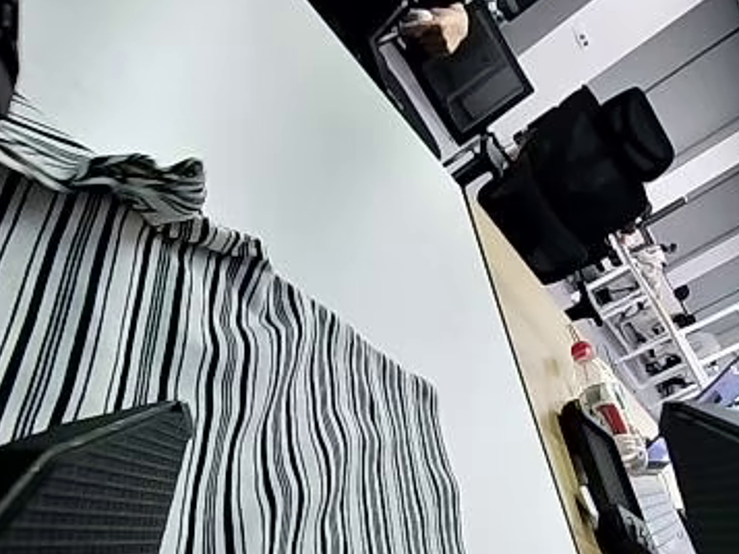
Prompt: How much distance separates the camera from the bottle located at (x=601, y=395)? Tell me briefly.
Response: The distance between the lens and the bottle located at (x=601, y=395) is 32.2 inches.

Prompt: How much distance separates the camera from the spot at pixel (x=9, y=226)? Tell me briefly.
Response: The distance between the lens and the spot at pixel (x=9, y=226) is 9.7 inches.

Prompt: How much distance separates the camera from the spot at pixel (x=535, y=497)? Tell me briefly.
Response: The distance between the lens and the spot at pixel (x=535, y=497) is 20.3 inches.

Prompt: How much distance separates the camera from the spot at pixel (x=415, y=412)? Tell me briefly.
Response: The distance between the lens and the spot at pixel (x=415, y=412) is 16.4 inches.

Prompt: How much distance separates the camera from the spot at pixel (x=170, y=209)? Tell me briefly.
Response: The distance between the lens and the spot at pixel (x=170, y=209) is 12.0 inches.

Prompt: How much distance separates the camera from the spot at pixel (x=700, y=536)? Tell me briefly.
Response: The distance between the lens and the spot at pixel (x=700, y=536) is 3.1 inches.

